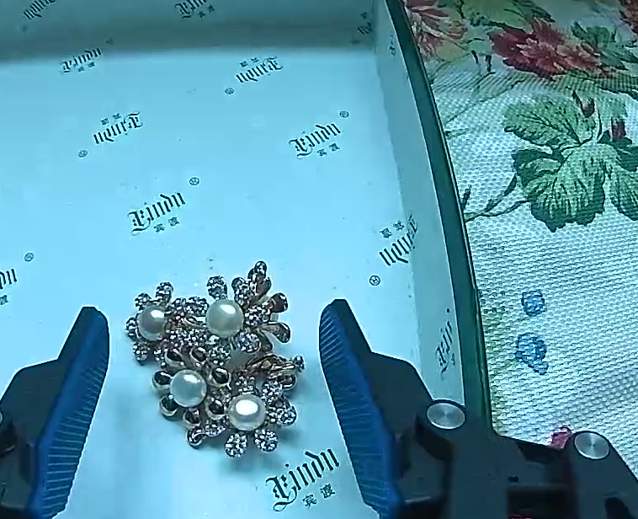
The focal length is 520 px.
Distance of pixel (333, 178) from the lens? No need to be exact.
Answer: Pixel (333, 178) sits about 0.17 meters away.
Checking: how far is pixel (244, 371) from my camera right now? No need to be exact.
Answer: Estimated at 0.13 meters.
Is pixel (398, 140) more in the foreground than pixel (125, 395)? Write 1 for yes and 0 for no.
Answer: 0
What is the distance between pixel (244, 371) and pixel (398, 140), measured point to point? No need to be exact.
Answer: Just about 0.09 meters.
